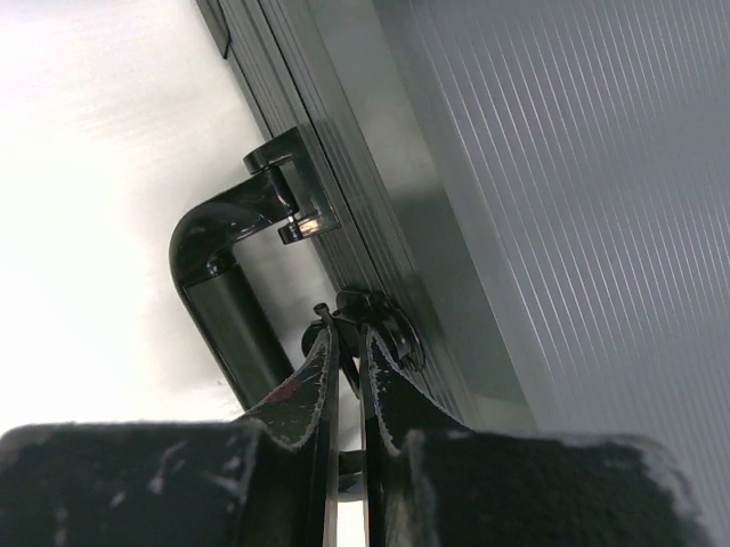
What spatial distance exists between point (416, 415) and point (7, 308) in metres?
0.158

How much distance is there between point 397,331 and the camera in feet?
0.505

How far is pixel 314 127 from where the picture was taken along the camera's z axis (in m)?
0.141

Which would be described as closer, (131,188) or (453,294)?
(453,294)

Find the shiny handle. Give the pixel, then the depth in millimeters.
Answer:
(224, 291), 169 millimeters

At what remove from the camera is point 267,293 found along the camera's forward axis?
0.198 meters

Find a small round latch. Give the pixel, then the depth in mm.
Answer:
(390, 331), 155 mm

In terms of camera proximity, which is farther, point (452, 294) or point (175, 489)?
point (452, 294)

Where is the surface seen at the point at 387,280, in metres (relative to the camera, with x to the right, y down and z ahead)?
(0.008, 0.001, 0.150)

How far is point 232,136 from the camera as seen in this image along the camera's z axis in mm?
188

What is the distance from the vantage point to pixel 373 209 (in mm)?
134

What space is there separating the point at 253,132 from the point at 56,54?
74mm

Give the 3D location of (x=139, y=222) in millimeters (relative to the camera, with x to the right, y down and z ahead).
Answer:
(-88, -21, 175)

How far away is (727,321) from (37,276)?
10.60 inches

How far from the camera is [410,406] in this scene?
0.085 meters

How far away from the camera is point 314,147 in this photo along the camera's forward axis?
14.7 centimetres

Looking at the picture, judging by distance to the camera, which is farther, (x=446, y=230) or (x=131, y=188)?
(x=131, y=188)

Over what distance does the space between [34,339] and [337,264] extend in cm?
11.5

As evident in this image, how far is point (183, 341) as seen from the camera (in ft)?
0.598
